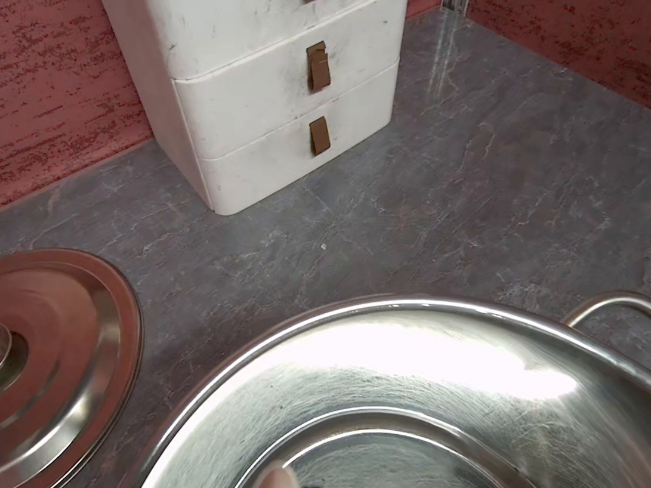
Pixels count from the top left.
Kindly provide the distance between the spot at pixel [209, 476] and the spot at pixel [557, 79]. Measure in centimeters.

Looks like 64.5 cm.

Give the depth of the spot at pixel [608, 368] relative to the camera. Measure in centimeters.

The camera is 17.9 cm from the spot at pixel [608, 368].

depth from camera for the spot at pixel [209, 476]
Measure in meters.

Around 0.174 m.

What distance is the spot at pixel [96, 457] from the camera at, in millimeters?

Approximately 299 mm.

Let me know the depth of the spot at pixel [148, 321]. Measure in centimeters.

The depth is 37.6 cm.

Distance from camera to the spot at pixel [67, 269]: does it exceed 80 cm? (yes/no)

No.

